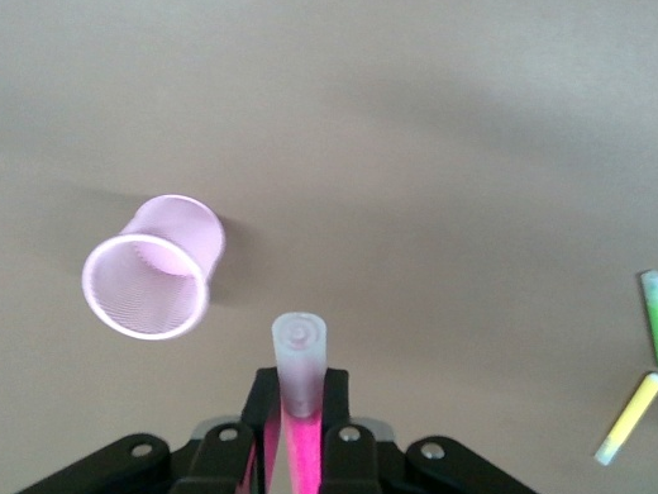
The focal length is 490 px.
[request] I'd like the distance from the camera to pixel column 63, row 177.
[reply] 16.9 inches.
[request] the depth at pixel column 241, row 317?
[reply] 19.4 inches.
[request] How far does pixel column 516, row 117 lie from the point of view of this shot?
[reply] 16.3 inches.
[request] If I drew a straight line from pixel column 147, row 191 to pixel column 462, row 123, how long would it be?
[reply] 11.1 inches.
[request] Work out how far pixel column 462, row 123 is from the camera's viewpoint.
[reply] 16.4 inches.
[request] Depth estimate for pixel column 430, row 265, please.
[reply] 18.7 inches.
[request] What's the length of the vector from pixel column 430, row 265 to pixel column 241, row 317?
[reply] 7.7 inches.
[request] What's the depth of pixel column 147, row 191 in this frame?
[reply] 17.1 inches.
